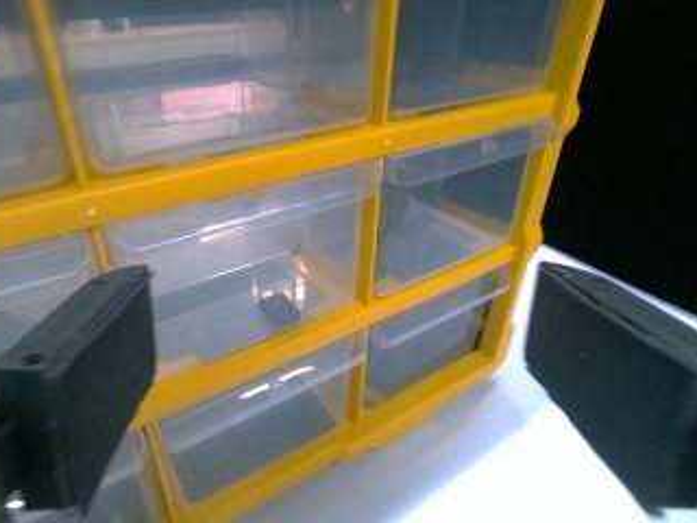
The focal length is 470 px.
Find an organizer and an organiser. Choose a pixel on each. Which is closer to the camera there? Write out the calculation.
Organizer: pixel (236, 452), depth ~ 25.8 cm
Organiser: pixel (249, 256), depth ~ 20.0 cm
Depths: 20.0 < 25.8
Closer to the camera: organiser
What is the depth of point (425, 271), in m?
0.270
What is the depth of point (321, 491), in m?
0.288
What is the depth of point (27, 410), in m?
0.062
